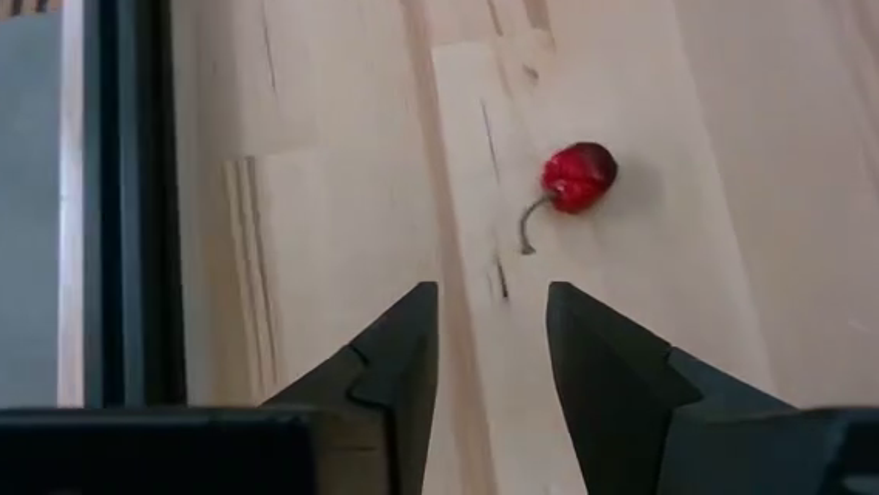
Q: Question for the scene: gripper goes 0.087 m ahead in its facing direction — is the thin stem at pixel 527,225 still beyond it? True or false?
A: False.
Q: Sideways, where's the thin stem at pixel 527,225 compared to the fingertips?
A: Right by 0.013 m.
